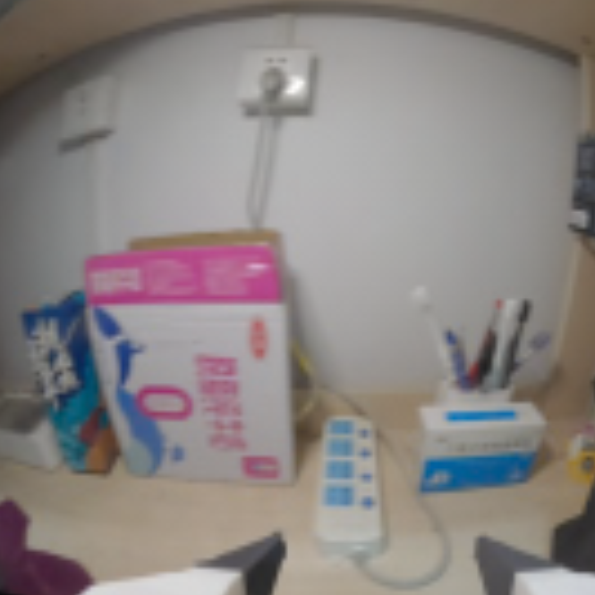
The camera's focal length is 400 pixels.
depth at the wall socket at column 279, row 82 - 0.43 meters.
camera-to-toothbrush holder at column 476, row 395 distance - 0.41 meters.
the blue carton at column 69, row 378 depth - 0.40 meters.
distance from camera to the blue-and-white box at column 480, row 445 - 0.37 meters.
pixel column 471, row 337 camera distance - 0.57 meters.
